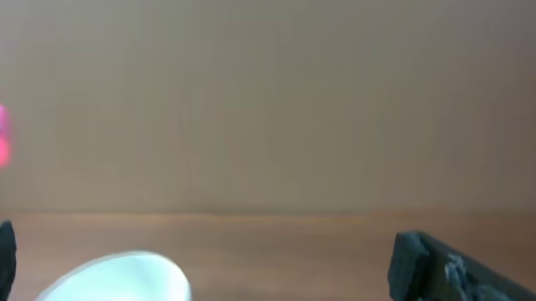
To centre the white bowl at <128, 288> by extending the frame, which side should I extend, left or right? left
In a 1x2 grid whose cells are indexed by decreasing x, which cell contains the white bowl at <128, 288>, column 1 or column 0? column 1
